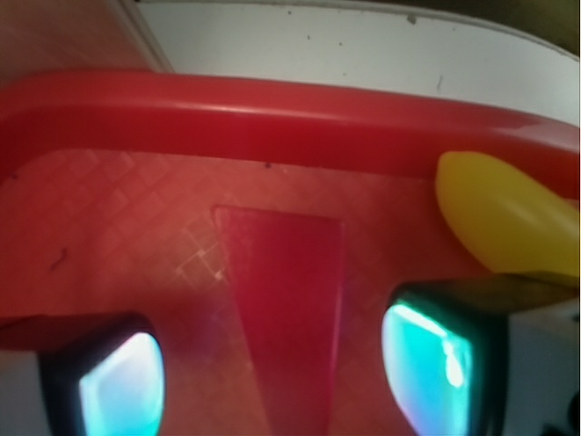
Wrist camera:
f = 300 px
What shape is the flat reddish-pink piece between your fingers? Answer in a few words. A long, tapering wedge.
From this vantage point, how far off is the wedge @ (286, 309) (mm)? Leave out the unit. 81
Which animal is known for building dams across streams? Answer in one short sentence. Beavers are known for building dams across streams.
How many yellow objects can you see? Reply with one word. One
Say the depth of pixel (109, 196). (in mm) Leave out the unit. 88
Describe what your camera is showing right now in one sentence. A red tray with a textured bottom holds a flat, tapering reddish-pink piece and a smooth yellow object, with two gripper fingers showing glowing bluish pads at the bottom of the view.
